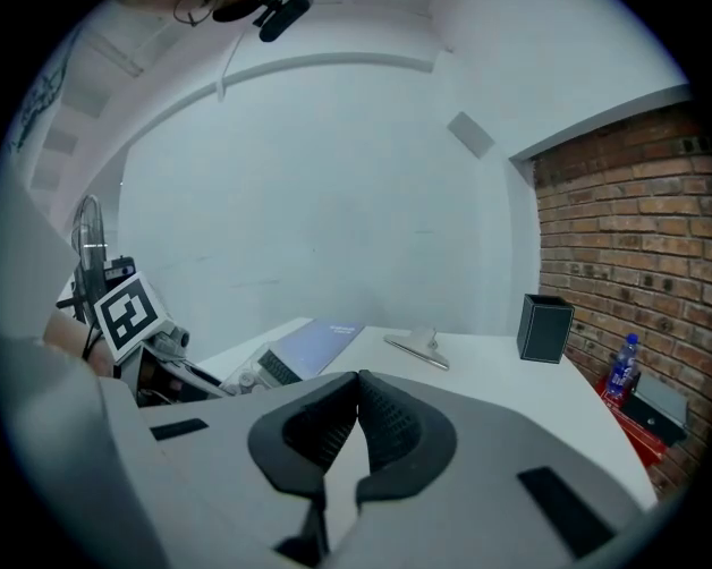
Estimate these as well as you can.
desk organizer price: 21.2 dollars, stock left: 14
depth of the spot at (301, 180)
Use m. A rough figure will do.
0.74 meters.
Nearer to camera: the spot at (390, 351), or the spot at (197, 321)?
The spot at (390, 351).
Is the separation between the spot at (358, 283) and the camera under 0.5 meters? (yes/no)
No.
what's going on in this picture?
a gripper with dark fingers is held over a white table with a few items on it, in a room with pale walls and some brickwork.
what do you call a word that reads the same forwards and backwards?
it's called a palindrome.
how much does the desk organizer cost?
the desk organizer costs 21.2 dollars.
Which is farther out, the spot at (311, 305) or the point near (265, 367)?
The spot at (311, 305).
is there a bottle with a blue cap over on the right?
yes, there's a bottle with a blue cap on the right.
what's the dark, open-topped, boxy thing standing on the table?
a black box-shaped holder
